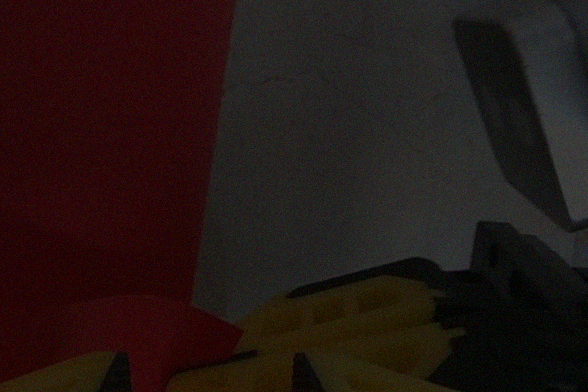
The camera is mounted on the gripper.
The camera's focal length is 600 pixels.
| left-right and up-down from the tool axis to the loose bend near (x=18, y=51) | 0.04 metres left; 0.04 metres up |
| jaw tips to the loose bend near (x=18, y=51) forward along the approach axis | 0.05 metres |
